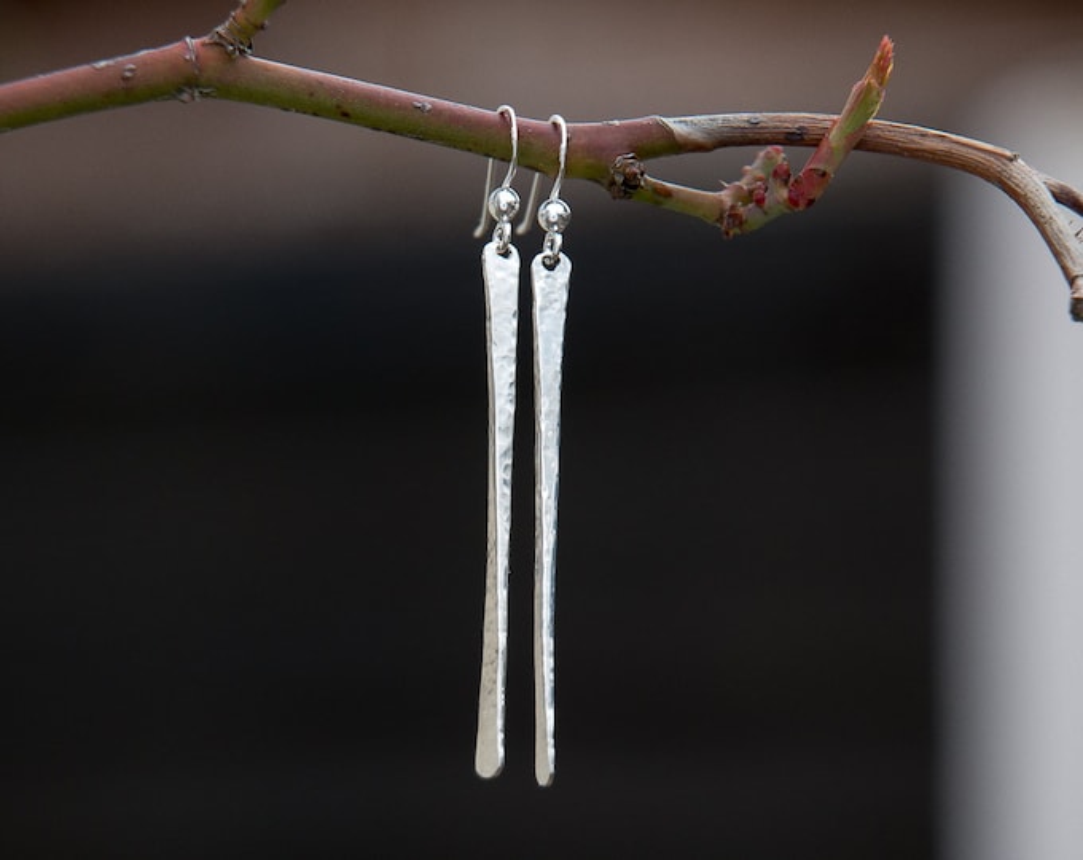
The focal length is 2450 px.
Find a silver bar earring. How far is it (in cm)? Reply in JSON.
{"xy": [550, 459], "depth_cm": 26.8}
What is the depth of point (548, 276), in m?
0.270
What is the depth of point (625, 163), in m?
0.258
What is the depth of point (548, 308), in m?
0.270
